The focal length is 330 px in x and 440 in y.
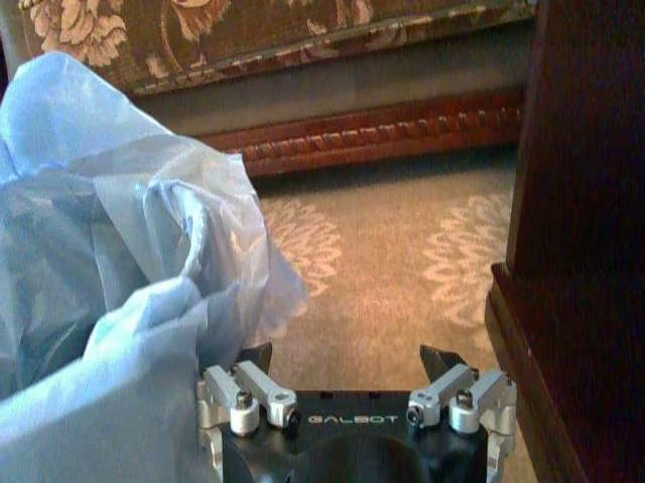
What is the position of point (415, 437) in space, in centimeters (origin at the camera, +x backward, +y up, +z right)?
(-12.1, -5.2, 3.3)

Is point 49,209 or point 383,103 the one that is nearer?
point 49,209

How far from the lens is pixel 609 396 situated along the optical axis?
28.7 cm

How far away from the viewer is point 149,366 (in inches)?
4.75

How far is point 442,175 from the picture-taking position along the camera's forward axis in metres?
0.802

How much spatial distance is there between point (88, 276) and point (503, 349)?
0.435m

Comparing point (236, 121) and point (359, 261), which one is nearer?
point (359, 261)

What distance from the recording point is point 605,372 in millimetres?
302

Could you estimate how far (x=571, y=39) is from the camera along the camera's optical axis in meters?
0.302

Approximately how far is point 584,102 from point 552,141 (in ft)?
0.117

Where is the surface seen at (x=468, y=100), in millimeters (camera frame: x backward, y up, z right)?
(-675, 231, 295)

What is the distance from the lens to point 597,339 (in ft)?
1.075

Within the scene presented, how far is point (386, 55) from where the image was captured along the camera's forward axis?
653mm

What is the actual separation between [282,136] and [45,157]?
1.726 feet

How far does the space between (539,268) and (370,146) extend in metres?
0.401

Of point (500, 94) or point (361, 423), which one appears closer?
point (361, 423)

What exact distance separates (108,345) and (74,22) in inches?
27.88

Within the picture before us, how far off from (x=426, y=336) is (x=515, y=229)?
0.162 metres

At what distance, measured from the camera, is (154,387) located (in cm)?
12.2

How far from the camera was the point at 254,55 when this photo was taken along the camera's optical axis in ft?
1.955

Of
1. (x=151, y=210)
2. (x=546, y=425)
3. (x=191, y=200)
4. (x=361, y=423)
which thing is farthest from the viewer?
(x=546, y=425)

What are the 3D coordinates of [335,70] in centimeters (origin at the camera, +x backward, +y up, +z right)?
(-67.2, 27.4, 2.0)

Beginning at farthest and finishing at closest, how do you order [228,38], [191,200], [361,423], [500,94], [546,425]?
[500,94] > [228,38] > [546,425] > [191,200] > [361,423]
